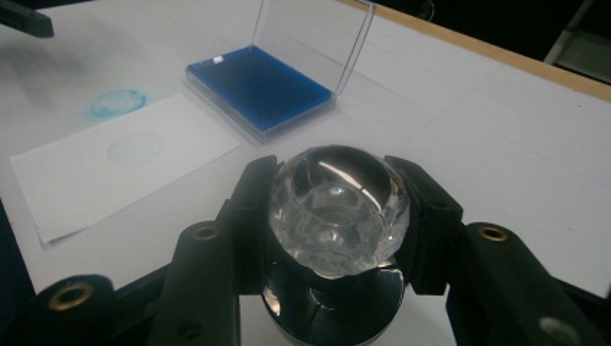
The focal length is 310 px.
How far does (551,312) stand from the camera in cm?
4.8

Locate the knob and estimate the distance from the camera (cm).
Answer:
(336, 209), 8.1 cm

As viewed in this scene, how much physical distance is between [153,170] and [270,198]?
0.188 m

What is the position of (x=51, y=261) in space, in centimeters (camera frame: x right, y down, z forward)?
(-15.0, 5.3, 18.4)

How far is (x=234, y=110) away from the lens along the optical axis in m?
0.279

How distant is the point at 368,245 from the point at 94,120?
0.966ft

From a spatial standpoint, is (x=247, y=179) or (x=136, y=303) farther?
(x=247, y=179)

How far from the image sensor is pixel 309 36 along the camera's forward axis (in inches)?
12.34

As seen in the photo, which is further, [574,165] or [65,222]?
[574,165]

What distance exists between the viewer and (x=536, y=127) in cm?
30.4

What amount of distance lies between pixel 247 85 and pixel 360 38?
0.114 metres

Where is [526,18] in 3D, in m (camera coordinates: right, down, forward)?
(1.058, -0.737, 1.482)

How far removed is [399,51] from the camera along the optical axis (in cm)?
40.7

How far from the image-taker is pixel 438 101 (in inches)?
12.82

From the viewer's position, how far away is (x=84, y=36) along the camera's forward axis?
0.393m

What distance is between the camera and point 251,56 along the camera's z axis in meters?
0.344

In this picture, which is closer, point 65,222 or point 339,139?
point 65,222

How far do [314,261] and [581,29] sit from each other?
1.789 metres
